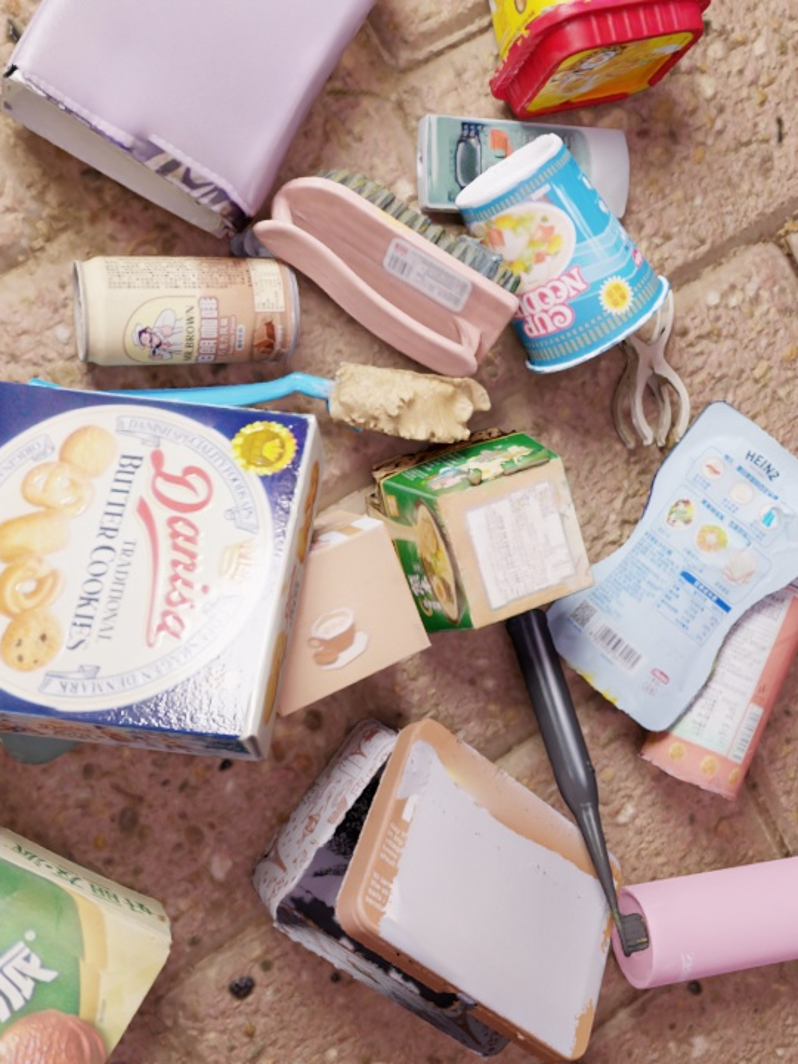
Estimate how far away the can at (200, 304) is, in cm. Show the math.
Opposite edges: (74, 311), (299, 311)
Real size across the line of sight ~ 12.3 cm
Size in pixels = 299 - 74 = 225 px
Focal length ~ 1360 px
Distance from the camera = focal length * real size / size in pixels = 1360 * 12.3 / 225 = 74.3 cm
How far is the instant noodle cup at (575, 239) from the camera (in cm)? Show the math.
Opposite edges: (491, 167), (614, 346)
Real size across the line of sight ~ 12.7 cm
Size in pixels = sqrt((614 - 491)**2 + (346 - 167)**2) = 217 px
Distance from the camera = focal length * real size / size in pixels = 1360 * 12.7 / 217 = 79.6 cm
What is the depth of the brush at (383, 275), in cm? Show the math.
Opposite edges: (270, 203), (492, 346)
Real size across the line of sight ~ 14.6 cm
Size in pixels = sqrt((492 - 270)**2 + (346 - 203)**2) = 264 px
Distance from the camera = focal length * real size / size in pixels = 1360 * 14.6 / 264 = 75.2 cm
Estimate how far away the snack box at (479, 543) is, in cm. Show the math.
Opposite edges: (398, 555), (573, 501)
Real size across the line of sight ~ 10.8 cm
Size in pixels = sqrt((573 - 398)**2 + (555 - 501)**2) = 183 px
Distance from the camera = focal length * real size / size in pixels = 1360 * 10.8 / 183 = 80.3 cm
